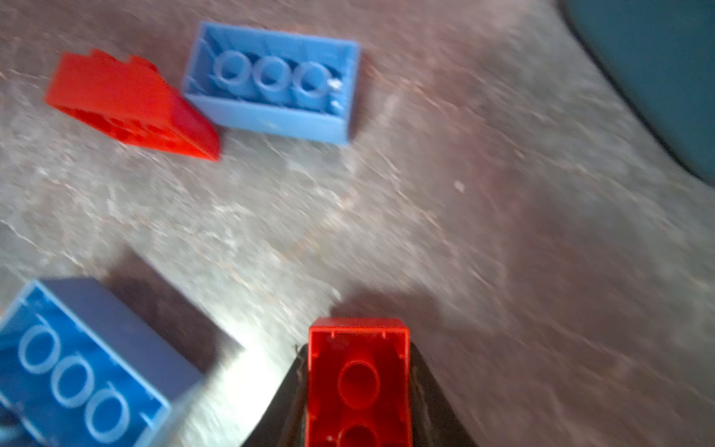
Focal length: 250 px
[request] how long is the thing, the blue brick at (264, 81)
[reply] That's around 6.5 cm.
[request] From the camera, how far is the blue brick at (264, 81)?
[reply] Approximately 9.9 cm.
